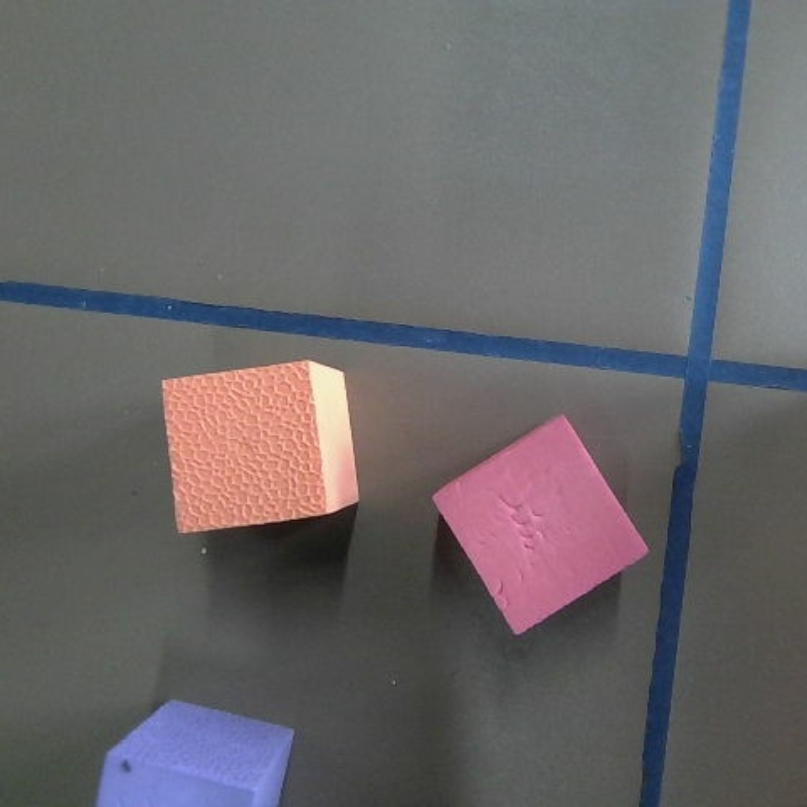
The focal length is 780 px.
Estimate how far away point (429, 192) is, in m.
0.36
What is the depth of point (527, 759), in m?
0.35
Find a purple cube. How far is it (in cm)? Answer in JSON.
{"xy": [192, 760], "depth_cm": 30.7}
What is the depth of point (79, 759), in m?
0.36
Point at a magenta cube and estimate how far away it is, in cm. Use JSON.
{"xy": [542, 523], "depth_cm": 29.3}
